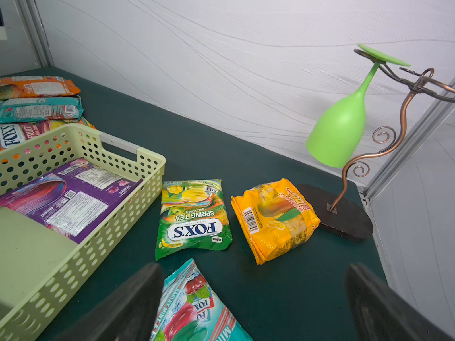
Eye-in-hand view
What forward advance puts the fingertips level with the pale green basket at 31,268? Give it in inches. 4.5 inches
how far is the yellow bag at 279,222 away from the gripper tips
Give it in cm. 29.9 centimeters
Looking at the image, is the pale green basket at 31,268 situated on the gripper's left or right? Left
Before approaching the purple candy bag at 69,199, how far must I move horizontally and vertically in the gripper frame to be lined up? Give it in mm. 312 millimeters left and 104 millimeters down
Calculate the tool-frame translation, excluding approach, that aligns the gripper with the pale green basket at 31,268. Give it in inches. 12.0 inches left and 5.8 inches down
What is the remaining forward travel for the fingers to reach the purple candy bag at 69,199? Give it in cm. 20.2 centimeters
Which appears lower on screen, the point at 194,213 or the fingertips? The fingertips
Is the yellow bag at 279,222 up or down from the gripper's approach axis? Down
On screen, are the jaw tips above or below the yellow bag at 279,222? Below
